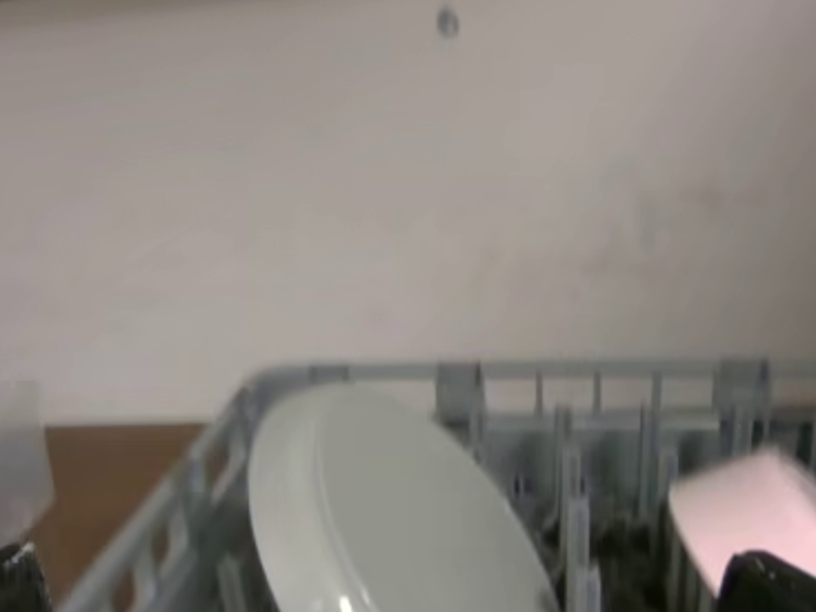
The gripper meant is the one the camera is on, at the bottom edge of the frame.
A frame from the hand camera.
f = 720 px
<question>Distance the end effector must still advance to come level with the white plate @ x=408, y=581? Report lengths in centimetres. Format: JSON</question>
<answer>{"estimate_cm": 13.1}</answer>
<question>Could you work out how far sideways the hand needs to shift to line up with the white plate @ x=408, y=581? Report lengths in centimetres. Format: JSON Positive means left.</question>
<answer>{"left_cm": -0.8}</answer>
